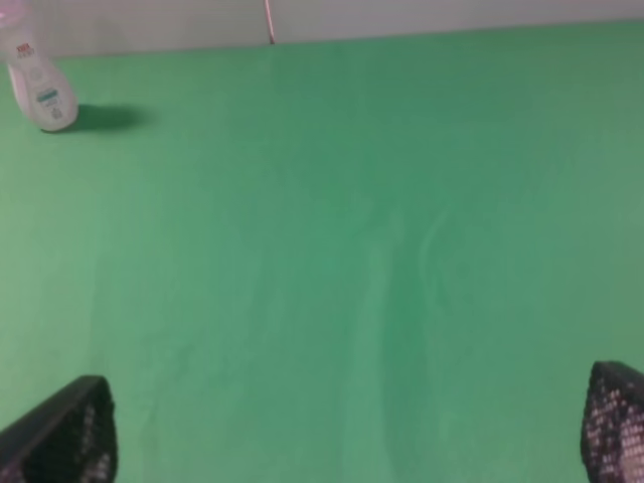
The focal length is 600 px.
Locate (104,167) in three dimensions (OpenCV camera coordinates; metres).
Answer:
(-0.190, -0.069, 0.539)

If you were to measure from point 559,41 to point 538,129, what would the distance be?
0.486ft

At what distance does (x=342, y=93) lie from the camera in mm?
591

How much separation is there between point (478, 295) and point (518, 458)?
11.5 centimetres

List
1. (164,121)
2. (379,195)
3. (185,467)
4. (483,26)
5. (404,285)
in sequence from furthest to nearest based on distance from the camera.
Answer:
1. (483,26)
2. (164,121)
3. (379,195)
4. (404,285)
5. (185,467)

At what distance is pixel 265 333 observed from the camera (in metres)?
0.417

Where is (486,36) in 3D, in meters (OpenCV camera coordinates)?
(0.175, -0.218, 0.640)

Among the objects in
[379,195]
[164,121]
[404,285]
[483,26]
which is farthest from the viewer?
[483,26]

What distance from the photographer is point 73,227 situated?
0.495 metres

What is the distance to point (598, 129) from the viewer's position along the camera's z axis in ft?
1.753

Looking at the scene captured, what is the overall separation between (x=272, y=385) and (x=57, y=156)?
0.312 meters

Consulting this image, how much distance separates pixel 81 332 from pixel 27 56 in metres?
0.238

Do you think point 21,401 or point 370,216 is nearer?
point 21,401

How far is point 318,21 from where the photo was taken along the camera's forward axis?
0.631 m

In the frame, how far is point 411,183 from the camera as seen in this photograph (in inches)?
19.88

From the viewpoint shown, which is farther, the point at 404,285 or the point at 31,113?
the point at 31,113

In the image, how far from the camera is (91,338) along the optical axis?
1.393ft

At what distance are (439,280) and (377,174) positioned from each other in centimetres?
12.0

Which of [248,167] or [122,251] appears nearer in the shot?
[122,251]

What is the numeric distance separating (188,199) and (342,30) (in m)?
0.266

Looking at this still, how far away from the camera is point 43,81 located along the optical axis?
52.3 cm

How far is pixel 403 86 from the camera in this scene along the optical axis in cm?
59.3

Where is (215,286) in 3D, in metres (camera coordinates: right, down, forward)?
(-0.076, 0.030, 0.447)
